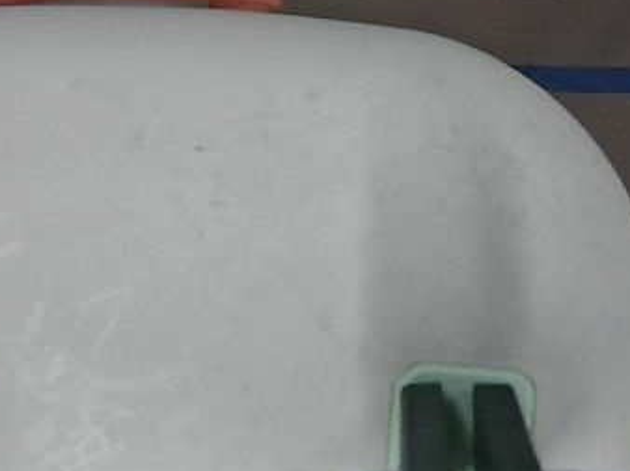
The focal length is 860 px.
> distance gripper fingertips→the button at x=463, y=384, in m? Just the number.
0.011
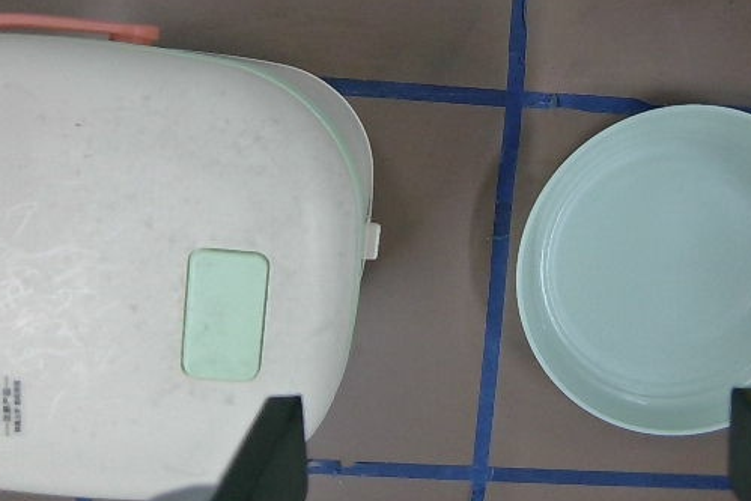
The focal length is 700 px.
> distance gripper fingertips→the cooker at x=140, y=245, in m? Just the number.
0.139
